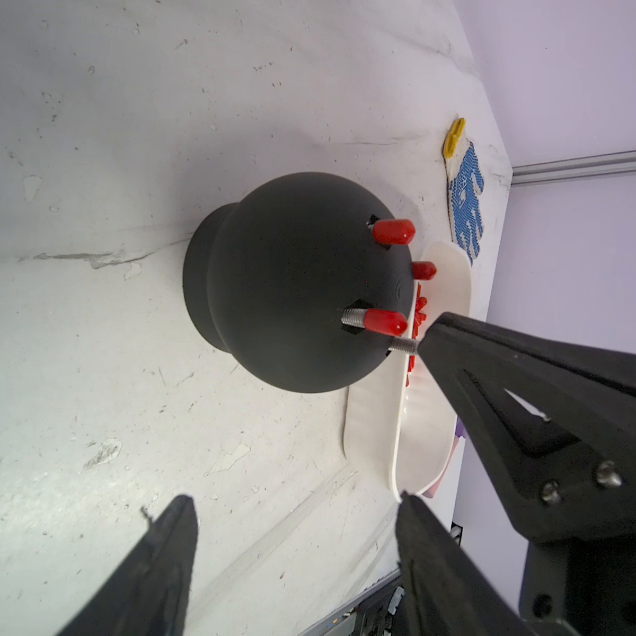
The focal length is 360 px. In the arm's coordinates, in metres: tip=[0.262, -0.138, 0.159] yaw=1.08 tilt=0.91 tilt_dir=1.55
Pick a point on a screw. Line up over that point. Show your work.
Screw: at (609, 480)
Going straight down, the gripper lands at: (98, 396)
Gap right in the picture ≈ 0.066 m
Gap up in the picture ≈ 0.004 m
Picture right, in the arm's axes = (cos(yaw), sin(yaw)) = (cos(1.08), sin(1.08)) = (0.471, 0.882)
Picture up, in the arm's axes = (-sin(yaw), cos(yaw)) = (-0.882, 0.471)
Move = gap right · picture right + gap up · picture up = 0.066 · (0.471, 0.882) + 0.004 · (-0.882, 0.471) = (0.028, 0.060) m
New position = tip + move = (0.262, -0.138) + (0.028, 0.060) = (0.290, -0.078) m
Length of the move = √(0.028² + 0.060²) = 0.066 m
Lined up before moving (within 0.02 m)? 0.066 ≥ 0.02, so no
